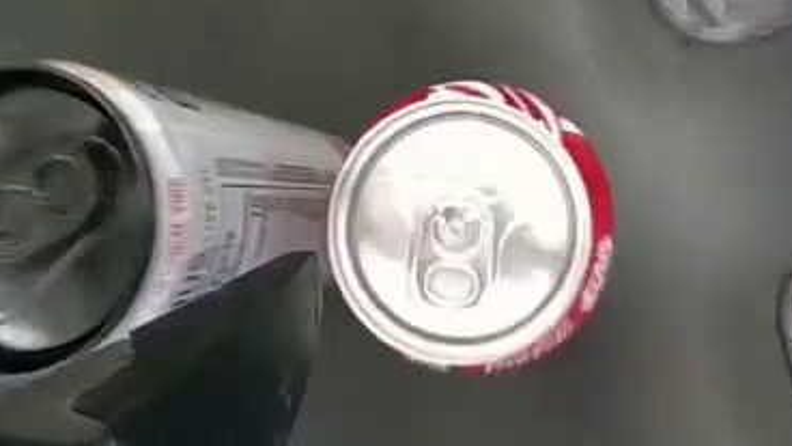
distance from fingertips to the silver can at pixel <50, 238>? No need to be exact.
About 4 inches straight-line.
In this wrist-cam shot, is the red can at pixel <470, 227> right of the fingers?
no
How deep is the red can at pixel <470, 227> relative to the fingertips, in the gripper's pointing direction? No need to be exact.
Something like 1 inch.
